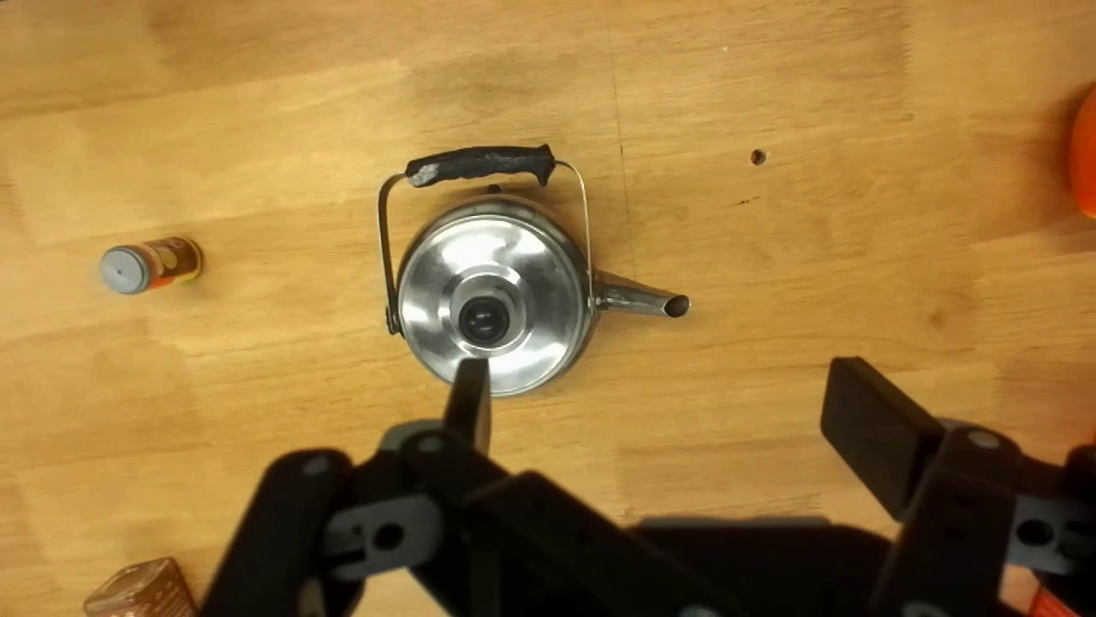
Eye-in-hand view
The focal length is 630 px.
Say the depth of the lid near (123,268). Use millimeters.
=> 351 mm.
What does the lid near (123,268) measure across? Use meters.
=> 0.03 m.
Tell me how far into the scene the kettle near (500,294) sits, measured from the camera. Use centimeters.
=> 30 cm.
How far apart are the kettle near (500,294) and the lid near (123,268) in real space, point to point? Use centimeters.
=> 22 cm.
